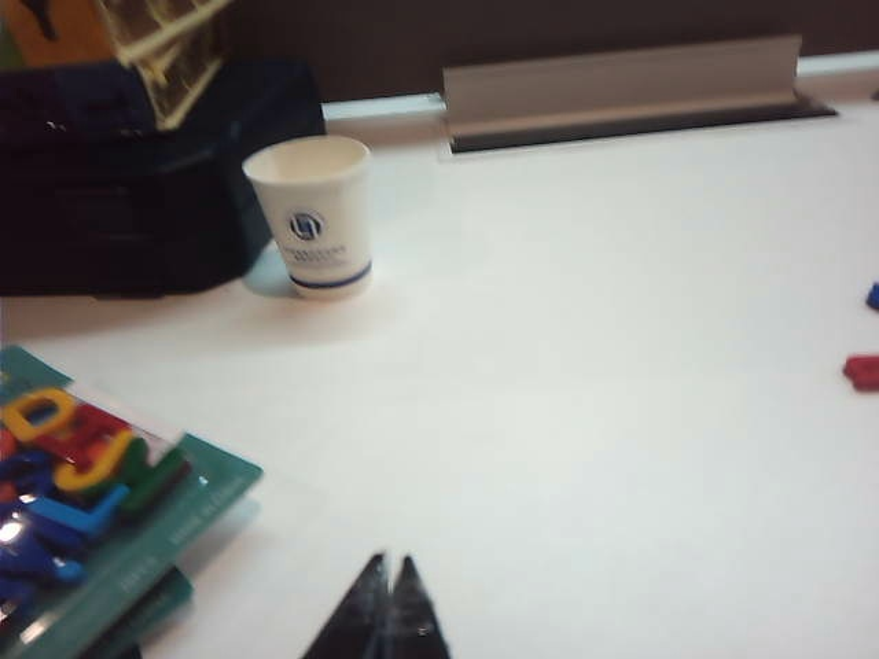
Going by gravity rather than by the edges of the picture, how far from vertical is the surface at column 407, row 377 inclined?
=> roughly 90°
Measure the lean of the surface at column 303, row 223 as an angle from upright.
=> roughly 8°
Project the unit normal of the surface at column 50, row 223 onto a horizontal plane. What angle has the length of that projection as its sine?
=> roughly 90°
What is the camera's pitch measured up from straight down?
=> roughly 54°
